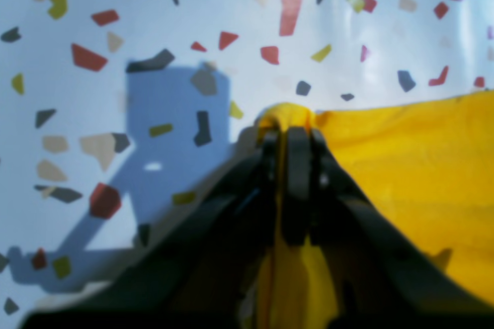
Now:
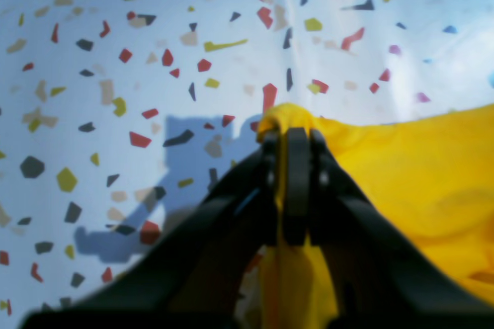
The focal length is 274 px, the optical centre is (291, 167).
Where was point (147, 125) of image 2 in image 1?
[100, 35]
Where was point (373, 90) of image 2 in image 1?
[439, 14]
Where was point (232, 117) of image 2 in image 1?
[234, 37]
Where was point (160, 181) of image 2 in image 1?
[122, 126]
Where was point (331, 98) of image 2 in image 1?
[378, 21]
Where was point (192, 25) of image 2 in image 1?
out of view
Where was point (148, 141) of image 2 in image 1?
[101, 61]
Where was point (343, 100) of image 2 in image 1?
[395, 26]
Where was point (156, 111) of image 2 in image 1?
[115, 15]
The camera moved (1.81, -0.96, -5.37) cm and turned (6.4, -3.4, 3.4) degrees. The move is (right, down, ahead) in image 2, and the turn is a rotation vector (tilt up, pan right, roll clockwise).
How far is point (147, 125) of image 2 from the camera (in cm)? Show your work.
Match in image 1: (100, 35)
Lens distortion: small
With the camera's turn undone = (100, 35) rotated by (-6.4, 3.4, -3.4) degrees = (125, 85)
Shift in y = 85 - 125 = -40 px
Pixels from centre = 85 - 167 = -82 px
Depth = (focal length * move down - pixels from centre * move ahead) / shift = (274 * (-0.96) - (-82) * (-5.37)) / (-40) = (-263.04 - 440.34) / (-40) = -703.38 / (-40) = 17.6 cm
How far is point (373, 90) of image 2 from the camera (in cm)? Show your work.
Match in image 1: (439, 14)
Lens distortion: small
With the camera's turn undone = (439, 14) rotated by (-6.4, 3.4, -3.4) degrees = (443, 39)
Shift in x = 443 - 373 = 70 px
Pixels from centre = 443 - 291 = 152 px
Depth = (focal length * move right - pixels from centre * move ahead) / shift = (274 * 1.81 - 152 * (-5.37)) / 70 = (495.94 - (-816.24)) / 70 = 1312.18 / 70 = 18.7 cm
